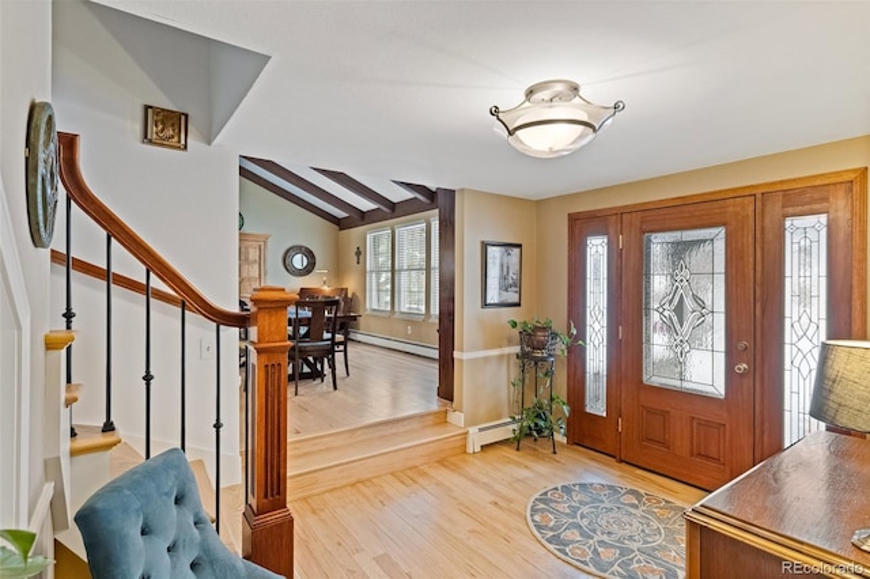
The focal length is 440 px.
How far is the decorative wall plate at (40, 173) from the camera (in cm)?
114.6
